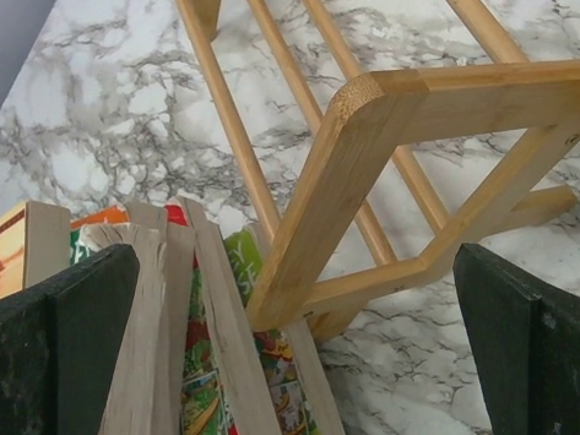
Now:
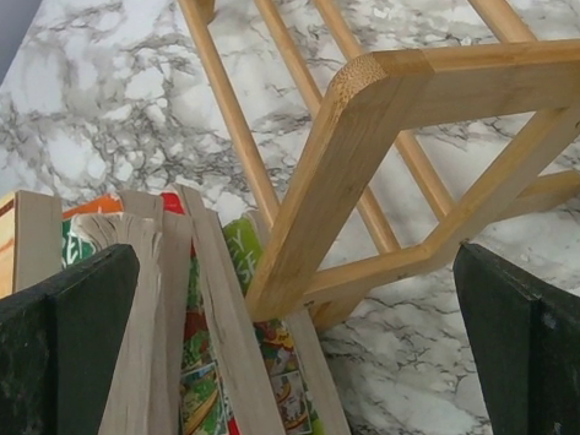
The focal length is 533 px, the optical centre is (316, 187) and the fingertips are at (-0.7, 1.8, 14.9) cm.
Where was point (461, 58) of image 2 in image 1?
[455, 77]
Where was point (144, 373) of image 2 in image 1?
[147, 380]
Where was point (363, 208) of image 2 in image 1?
[361, 222]
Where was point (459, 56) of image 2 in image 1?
[453, 76]
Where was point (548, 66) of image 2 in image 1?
[537, 86]
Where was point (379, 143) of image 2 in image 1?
[377, 158]
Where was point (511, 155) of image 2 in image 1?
[504, 169]
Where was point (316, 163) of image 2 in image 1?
[317, 177]
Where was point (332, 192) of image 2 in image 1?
[332, 204]
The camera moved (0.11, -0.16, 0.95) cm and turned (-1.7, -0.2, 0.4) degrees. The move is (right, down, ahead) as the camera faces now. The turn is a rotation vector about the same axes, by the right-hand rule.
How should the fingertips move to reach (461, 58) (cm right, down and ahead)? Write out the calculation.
Same point in image 1: (455, 77)
Lens distortion: small
With the camera's turn undone = (455, 77) rotated by (1.7, 0.2, -0.4) degrees = (457, 59)
Parallax in x = 457 − 461 = -4 px, too small to triangulate
Depth by eye ≈ 17.6 cm
Right of the camera = (x − centre x) × depth ÷ focal length = (461 − 316) × 17.6 ÷ 533 = 4.8 cm
Down from the camera = (y − centre y) × depth ÷ focal length = (58 − 187) × 17.6 ÷ 533 = -4.3 cm
From the fingertips = (right, down, depth) − fingertips = (4.8, -4.3, 17.6) − (-0.7, 1.8, 14.9) = (5.5, -6.1, 2.7) cm
Would closing now pinch that exact spot? no
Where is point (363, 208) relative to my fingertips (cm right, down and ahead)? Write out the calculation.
Same point in image 1: (361, 222)
Lens distortion: small
With the camera's turn undone = (361, 222) rotated by (1.7, 0.2, -0.4) degrees = (363, 206)
Parallax in y = 206 − 208 = -2 px, too small to triangulate
Depth by eye ≈ 37.7 cm
Right of the camera = (x − centre x) × depth ÷ focal length = (363 − 316) × 37.7 ÷ 533 = 3.3 cm
Down from the camera = (y − centre y) × depth ÷ focal length = (208 − 187) × 37.7 ÷ 533 = 1.5 cm
From the fingertips = (right, down, depth) − fingertips = (3.3, 1.5, 37.7) − (-0.7, 1.8, 14.9) = (4.0, -0.3, 22.8) cm
Would closing now pinch that exact spot? no
